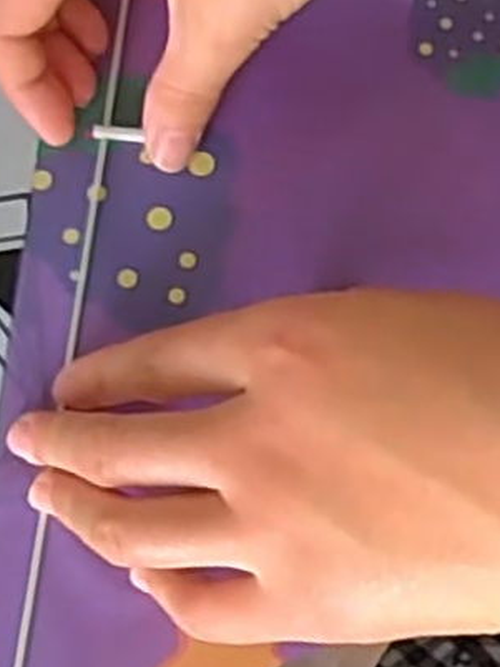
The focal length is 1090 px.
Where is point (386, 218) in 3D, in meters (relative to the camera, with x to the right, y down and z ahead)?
(0.041, -0.035, 0.326)

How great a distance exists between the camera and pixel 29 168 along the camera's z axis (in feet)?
1.088

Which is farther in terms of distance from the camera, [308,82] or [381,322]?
[308,82]

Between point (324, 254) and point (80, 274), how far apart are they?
0.237ft

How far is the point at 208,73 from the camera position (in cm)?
29.3

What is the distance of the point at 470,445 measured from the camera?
220 mm

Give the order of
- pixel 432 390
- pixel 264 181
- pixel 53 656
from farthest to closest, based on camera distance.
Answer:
pixel 264 181
pixel 53 656
pixel 432 390

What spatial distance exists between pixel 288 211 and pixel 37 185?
0.076 m

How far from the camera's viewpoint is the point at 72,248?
0.324 m

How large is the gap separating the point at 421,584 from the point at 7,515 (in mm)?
126

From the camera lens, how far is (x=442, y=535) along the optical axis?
0.731 feet

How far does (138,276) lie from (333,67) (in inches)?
3.55

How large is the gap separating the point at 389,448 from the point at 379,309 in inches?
1.26

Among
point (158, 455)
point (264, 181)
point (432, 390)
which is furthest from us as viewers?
point (264, 181)

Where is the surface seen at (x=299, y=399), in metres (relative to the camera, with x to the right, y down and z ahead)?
(0.011, 0.014, 0.240)

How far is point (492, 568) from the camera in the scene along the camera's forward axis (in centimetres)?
21.9

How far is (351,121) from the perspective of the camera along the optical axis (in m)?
0.334

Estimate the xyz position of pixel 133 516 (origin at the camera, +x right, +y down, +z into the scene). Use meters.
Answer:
(-0.027, 0.042, 0.257)

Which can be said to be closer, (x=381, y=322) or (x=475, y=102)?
(x=381, y=322)

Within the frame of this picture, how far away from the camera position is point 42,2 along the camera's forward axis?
0.949 ft

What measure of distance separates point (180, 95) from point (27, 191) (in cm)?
5.9

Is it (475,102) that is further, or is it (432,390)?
(475,102)

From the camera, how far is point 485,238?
12.66 inches
